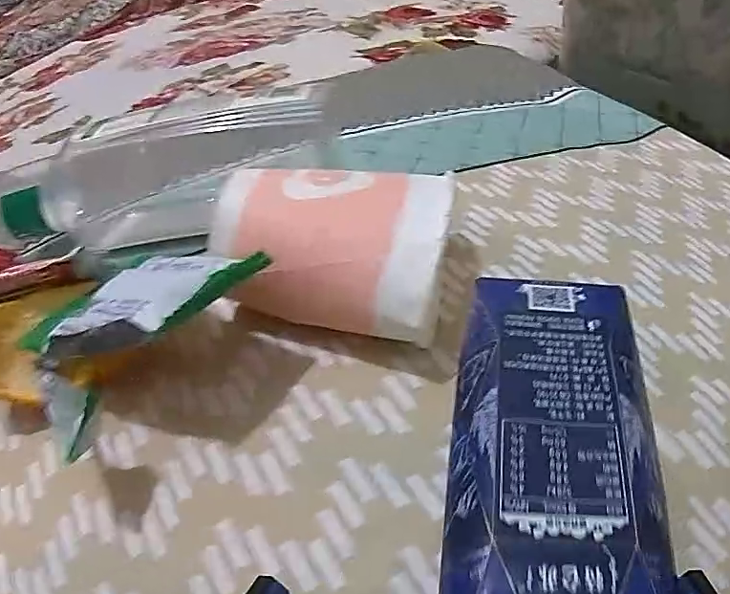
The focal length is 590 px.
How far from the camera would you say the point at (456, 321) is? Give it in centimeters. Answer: The depth is 21.8 cm.
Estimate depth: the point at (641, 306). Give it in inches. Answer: Looks like 8.8 in.
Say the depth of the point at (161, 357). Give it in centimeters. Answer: Maybe 21.4 cm.
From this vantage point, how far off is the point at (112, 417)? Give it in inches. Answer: Close to 7.6 in.
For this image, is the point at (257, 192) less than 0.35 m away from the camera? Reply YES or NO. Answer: YES.
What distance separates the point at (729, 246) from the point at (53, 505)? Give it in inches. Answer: Just about 12.7 in.
